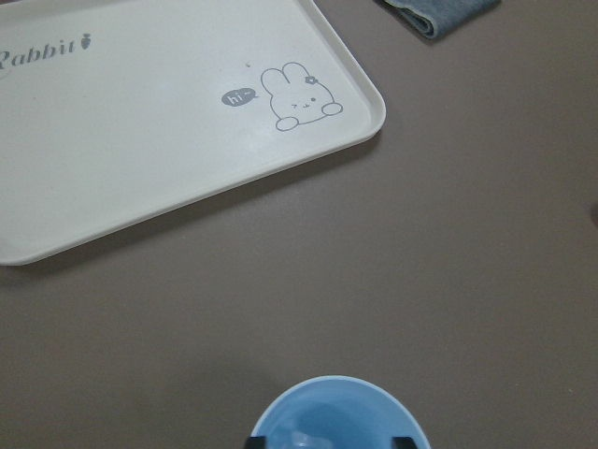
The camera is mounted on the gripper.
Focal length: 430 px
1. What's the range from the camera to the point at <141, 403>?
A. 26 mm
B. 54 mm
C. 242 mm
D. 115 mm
C
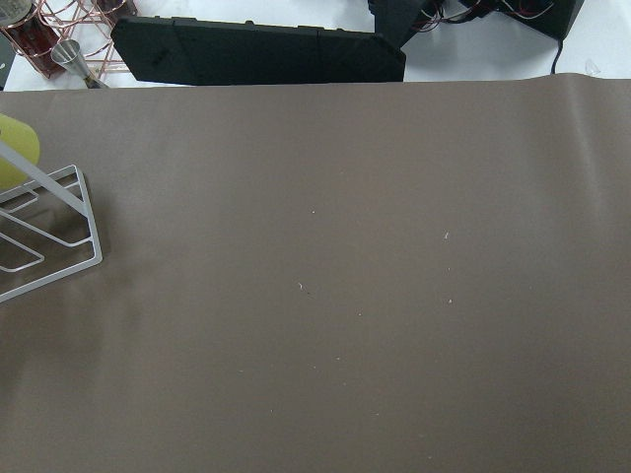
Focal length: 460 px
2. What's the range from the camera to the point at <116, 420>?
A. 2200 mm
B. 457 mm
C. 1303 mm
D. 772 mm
B
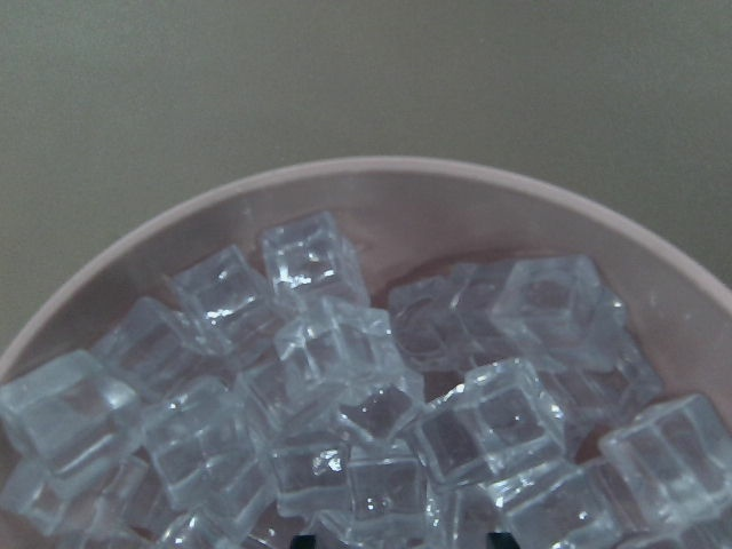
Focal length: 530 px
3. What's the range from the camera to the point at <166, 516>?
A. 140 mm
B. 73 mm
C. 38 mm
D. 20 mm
A
